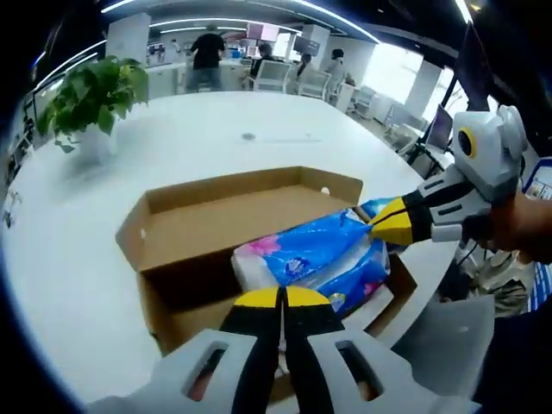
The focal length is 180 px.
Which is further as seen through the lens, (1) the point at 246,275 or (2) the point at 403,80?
(2) the point at 403,80

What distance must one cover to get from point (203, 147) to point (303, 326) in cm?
46.6

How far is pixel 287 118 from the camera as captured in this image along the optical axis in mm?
676

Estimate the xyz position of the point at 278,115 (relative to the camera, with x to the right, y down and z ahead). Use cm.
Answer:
(-2.0, -37.1, 68.5)

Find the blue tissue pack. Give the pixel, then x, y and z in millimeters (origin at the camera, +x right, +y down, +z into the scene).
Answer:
(315, 258), at (26, 42, 138)

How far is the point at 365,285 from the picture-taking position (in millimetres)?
142

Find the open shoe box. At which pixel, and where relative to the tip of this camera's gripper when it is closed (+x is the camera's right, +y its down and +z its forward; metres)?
[216, 226], offset (-0.078, -0.025, 0.087)

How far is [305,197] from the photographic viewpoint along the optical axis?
11.92 inches

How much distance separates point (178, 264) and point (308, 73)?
10.682 feet

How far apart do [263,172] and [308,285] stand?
0.245 meters

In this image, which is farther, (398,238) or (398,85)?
(398,85)

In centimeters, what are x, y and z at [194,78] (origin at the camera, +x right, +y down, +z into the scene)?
(-128.1, -184.6, 192.9)

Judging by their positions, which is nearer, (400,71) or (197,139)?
(197,139)

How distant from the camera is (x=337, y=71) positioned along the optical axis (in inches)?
100.20

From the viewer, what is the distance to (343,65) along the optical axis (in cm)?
247.8

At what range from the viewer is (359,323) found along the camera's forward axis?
0.161 meters

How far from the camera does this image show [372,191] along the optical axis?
1.490ft

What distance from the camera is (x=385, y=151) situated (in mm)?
716

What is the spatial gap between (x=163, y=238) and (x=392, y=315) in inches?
11.23
